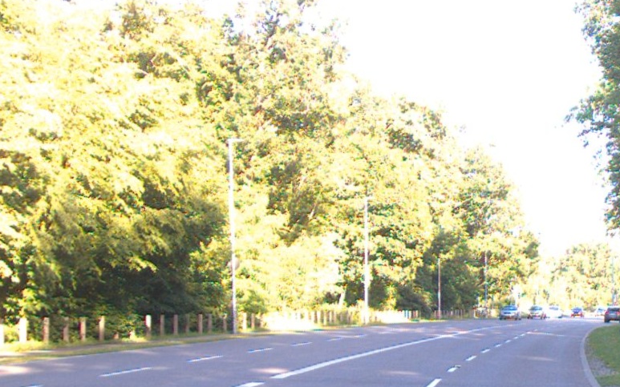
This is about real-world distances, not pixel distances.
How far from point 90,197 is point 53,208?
12.7 feet

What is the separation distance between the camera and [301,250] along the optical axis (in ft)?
261

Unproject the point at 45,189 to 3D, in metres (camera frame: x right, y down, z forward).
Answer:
(-7.34, -0.07, 37.84)

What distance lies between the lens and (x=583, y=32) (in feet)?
248

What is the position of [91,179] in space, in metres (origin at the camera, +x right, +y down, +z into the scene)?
(-6.57, -0.37, 40.77)

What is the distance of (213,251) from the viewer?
57492mm

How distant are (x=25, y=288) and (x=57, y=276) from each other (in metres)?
0.97

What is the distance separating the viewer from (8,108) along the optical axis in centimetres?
3558

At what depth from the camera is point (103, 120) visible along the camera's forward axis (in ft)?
139

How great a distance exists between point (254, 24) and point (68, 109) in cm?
3612

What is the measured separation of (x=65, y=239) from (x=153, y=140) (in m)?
5.94

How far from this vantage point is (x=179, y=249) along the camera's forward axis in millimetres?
47490

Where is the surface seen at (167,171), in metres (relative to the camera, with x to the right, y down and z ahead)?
(-4.46, -0.62, 42.39)

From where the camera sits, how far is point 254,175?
76656 mm

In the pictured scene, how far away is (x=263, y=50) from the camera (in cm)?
7794

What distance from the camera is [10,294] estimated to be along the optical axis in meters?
41.4
